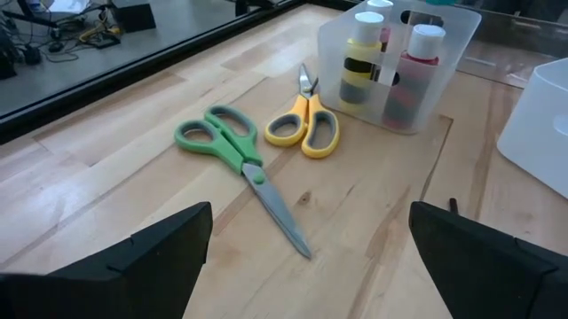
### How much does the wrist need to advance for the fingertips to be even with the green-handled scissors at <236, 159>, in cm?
Approximately 15.4 cm.

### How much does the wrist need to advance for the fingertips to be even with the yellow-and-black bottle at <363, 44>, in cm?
Approximately 20.5 cm.

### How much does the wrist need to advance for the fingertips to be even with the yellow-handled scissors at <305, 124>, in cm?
Approximately 20.4 cm.

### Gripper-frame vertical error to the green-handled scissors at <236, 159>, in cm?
The gripper's vertical error to the green-handled scissors at <236, 159>, expressed in its own frame, is 3.3 cm down.

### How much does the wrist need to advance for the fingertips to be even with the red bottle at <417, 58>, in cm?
Approximately 17.9 cm.

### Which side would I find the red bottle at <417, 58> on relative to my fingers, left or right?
right

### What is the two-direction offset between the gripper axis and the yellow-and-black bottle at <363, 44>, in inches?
Move the gripper 2.5 in to the right and 2.7 in up.

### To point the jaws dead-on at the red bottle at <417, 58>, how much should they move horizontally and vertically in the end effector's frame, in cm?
To line the gripper up with the red bottle at <417, 58> in its own frame, it should move 10.7 cm to the right and 5.6 cm up.

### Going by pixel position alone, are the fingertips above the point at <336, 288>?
Yes.

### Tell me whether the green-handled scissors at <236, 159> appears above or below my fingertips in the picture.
The green-handled scissors at <236, 159> appears above the fingertips in the picture.

